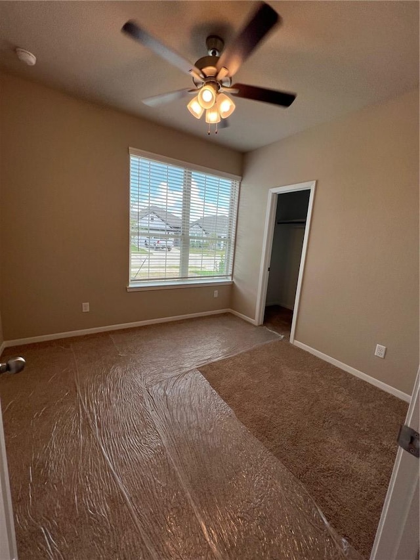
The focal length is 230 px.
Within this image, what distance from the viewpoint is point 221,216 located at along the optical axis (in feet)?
12.6

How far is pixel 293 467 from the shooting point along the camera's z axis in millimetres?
1431

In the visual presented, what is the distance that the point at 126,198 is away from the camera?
2959 millimetres

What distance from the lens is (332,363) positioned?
8.84ft

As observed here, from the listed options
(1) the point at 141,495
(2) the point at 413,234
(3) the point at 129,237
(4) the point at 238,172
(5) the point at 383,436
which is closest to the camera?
(1) the point at 141,495

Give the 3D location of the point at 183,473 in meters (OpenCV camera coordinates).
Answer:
(-0.16, 1.14, 1.35)

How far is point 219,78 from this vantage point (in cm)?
153

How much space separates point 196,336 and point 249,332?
32.3 inches

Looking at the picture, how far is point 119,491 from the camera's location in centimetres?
123

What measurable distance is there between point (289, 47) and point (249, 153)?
208 centimetres

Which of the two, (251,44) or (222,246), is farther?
(222,246)

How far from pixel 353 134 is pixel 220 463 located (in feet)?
10.5

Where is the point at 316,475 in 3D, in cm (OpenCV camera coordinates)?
(65, 119, 139)

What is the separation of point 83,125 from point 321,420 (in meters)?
3.77

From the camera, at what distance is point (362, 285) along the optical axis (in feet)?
7.89

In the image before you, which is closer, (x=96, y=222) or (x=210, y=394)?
(x=210, y=394)

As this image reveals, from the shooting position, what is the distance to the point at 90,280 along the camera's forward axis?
9.57 feet

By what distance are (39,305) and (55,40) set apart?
2.45 metres

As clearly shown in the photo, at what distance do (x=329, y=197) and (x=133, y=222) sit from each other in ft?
8.09

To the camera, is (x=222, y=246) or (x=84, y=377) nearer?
(x=84, y=377)

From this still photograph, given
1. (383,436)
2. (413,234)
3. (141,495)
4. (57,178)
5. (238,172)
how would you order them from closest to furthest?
(141,495) → (383,436) → (413,234) → (57,178) → (238,172)

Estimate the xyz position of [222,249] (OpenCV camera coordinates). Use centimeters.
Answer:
(21, -53, 400)

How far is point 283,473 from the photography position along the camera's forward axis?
1388 millimetres
